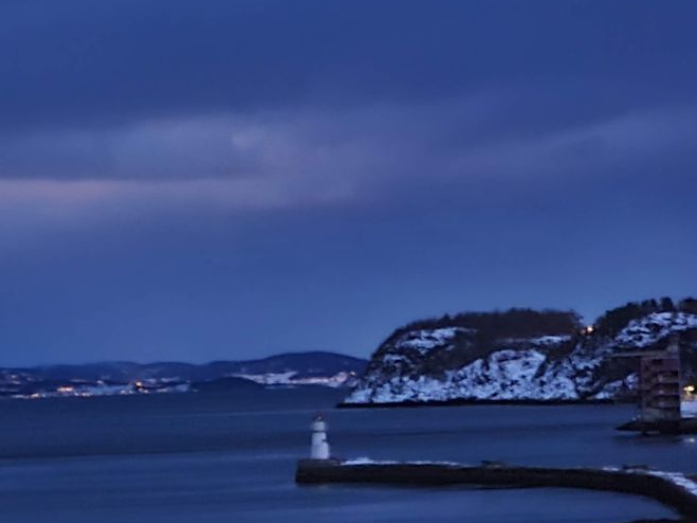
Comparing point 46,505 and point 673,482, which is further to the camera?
point 46,505

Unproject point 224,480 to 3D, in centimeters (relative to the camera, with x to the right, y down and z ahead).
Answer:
(-466, 825, 7242)

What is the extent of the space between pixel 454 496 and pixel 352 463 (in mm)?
7808

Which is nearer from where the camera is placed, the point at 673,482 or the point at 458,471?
the point at 673,482

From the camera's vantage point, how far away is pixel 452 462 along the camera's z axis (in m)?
80.5

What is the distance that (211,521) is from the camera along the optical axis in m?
52.1

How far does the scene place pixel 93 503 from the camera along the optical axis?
6236cm

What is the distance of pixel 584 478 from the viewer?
189 ft

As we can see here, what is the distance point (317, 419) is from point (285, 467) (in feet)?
39.5

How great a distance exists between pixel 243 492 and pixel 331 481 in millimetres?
2955

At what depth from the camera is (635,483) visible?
54.5m

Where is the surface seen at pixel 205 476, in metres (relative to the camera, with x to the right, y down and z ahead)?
(-5.62, 8.50, 75.66)

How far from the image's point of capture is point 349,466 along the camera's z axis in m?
63.9

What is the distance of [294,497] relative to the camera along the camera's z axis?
195ft

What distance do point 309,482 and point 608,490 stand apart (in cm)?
1189

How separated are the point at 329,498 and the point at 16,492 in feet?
54.7

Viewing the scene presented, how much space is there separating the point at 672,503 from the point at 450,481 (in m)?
13.7

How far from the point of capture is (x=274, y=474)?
73384mm

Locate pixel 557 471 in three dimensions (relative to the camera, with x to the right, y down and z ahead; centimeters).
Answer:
(638, 642, 5951)

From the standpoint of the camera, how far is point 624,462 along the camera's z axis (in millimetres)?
77729
